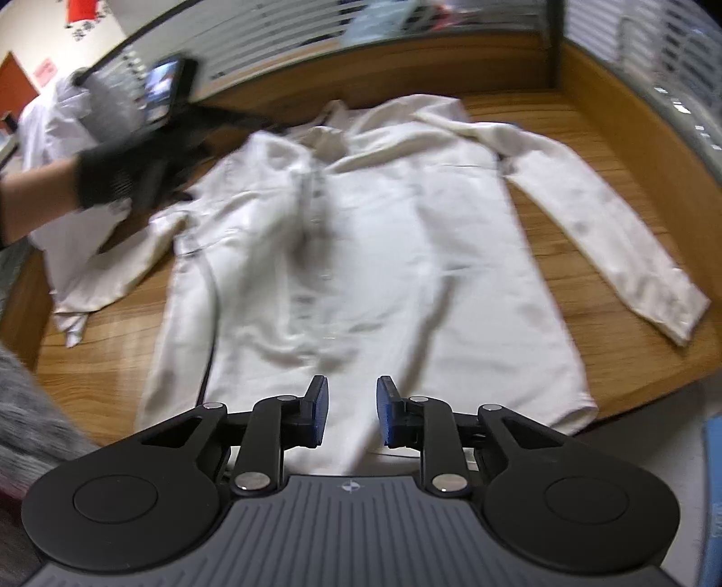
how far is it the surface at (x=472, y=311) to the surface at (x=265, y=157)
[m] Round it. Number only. 0.46
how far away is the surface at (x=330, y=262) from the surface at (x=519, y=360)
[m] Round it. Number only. 0.25
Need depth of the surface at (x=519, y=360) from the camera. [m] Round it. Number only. 0.30
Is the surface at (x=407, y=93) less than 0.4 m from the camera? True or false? false
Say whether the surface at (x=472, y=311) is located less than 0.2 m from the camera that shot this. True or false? false
